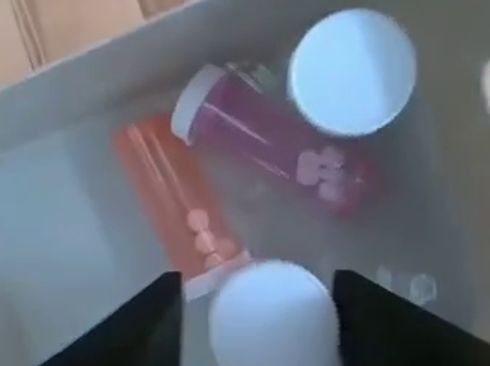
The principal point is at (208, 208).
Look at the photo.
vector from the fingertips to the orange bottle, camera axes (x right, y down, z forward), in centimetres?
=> (-3.1, -3.8, 5.3)
